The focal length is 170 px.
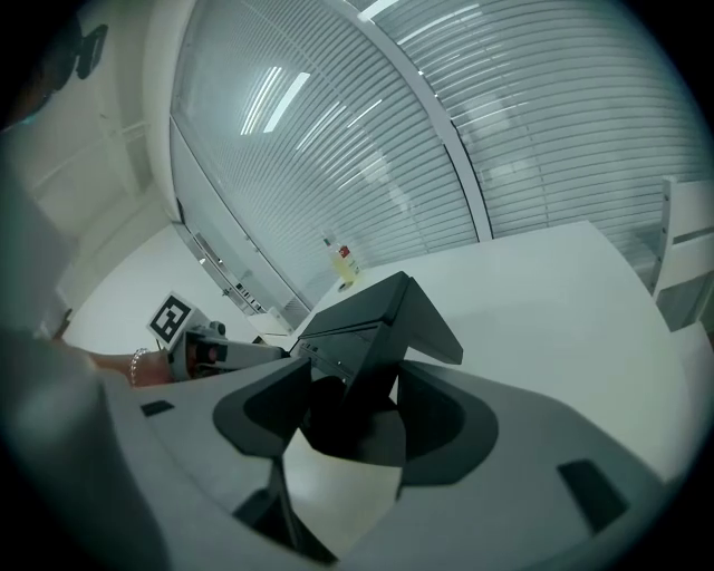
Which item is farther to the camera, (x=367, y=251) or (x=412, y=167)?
(x=367, y=251)

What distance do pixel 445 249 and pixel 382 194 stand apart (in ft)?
0.81

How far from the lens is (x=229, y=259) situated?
146.6 cm

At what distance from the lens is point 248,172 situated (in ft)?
2.00

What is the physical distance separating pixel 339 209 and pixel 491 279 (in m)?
0.49

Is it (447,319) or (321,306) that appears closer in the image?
(447,319)

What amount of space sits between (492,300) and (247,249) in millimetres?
1356

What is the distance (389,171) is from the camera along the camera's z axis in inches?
15.70

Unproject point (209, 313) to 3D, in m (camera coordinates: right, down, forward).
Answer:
(-2.319, 0.499, 2.110)

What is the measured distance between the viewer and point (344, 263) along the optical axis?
562 millimetres

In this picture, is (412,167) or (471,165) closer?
(471,165)

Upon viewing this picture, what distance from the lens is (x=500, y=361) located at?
0.17m

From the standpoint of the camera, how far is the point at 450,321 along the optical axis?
26.2cm

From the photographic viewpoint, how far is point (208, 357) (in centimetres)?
14.2

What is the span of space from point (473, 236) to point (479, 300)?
238 millimetres

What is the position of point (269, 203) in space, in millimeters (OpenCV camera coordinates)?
(-408, -364, 688)

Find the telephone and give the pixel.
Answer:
(374, 323)

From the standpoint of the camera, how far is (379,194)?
0.46 metres
